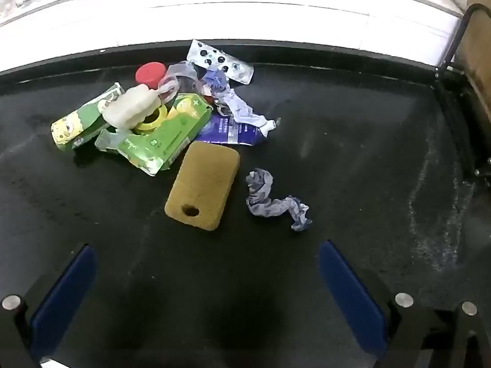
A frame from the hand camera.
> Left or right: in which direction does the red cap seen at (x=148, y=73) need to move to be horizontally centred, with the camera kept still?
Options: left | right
right
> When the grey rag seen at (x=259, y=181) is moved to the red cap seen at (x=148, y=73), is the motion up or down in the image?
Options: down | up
up
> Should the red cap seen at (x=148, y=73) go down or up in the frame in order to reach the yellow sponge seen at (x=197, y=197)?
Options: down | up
down
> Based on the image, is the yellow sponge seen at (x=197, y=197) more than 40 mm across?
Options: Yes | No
Yes
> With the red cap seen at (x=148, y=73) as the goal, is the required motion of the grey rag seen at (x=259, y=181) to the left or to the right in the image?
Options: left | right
left
